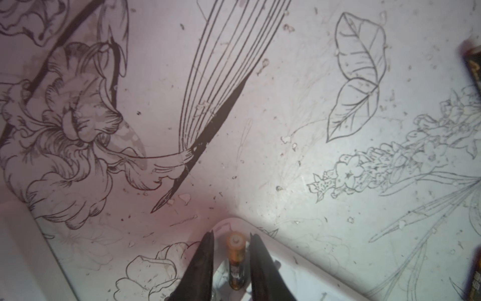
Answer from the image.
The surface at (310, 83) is 0.0 in above the table.
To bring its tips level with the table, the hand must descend 0.7 in.
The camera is 4.0 in above the table.
